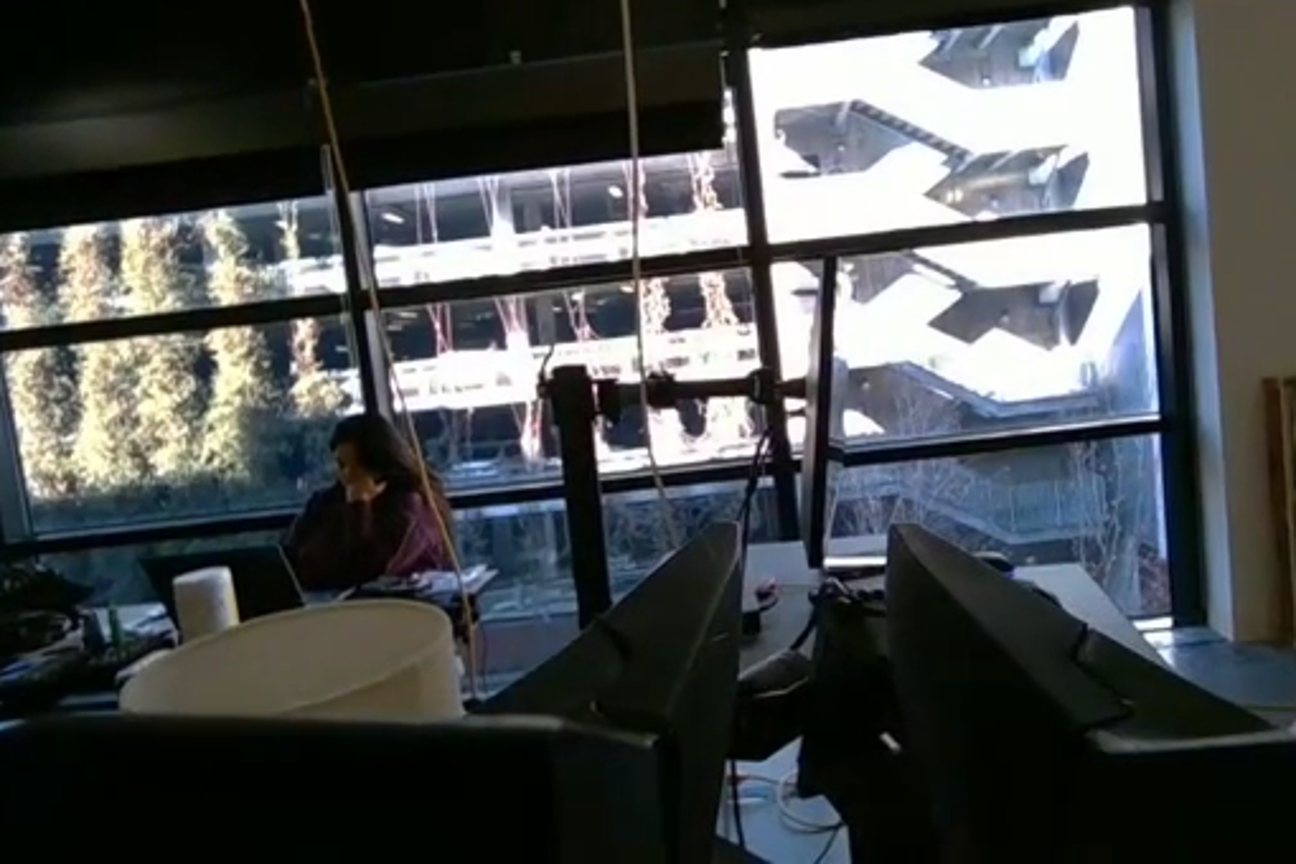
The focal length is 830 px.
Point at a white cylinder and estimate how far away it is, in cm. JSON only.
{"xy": [339, 661], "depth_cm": 46.0}
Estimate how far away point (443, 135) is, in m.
3.032
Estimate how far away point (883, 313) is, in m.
3.353
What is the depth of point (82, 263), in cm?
318.4
